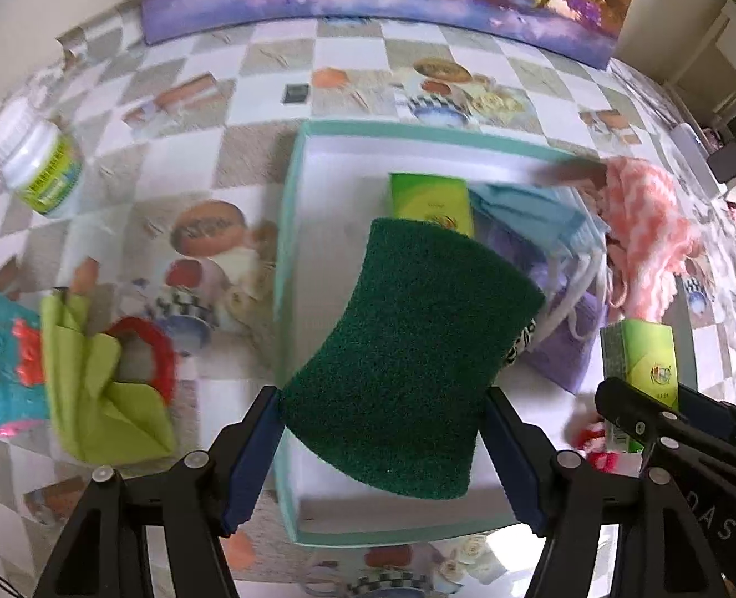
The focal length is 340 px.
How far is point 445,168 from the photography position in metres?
0.218

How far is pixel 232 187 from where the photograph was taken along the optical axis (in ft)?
0.676

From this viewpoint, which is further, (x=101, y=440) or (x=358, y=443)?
(x=101, y=440)

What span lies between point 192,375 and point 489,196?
201 millimetres

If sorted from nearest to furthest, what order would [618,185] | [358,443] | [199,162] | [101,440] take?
[358,443], [101,440], [618,185], [199,162]

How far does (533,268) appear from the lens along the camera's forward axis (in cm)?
15.9

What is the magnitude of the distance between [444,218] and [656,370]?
13.8 cm

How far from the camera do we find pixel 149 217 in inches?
7.70

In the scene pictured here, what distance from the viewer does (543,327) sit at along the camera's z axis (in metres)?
0.155

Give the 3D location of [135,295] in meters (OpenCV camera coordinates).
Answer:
(-0.148, -0.003, 0.180)

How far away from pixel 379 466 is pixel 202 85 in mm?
316

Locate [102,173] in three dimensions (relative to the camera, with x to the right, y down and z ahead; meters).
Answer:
(-0.219, -0.104, 0.203)

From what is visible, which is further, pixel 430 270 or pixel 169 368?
pixel 169 368

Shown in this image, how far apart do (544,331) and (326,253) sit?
127mm

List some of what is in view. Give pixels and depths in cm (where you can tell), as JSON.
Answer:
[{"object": "white pill bottle", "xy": [41, 166]}, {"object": "red ring", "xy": [156, 343]}, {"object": "lime cloth", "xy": [96, 389], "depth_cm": 13.6}, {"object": "green-and-yellow sponge", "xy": [412, 355], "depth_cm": 11.2}, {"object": "teal-rimmed white tray", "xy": [290, 189], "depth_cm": 17.4}]

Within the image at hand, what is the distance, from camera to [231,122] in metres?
0.222

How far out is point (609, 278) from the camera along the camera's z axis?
173 mm

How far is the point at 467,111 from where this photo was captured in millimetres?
243
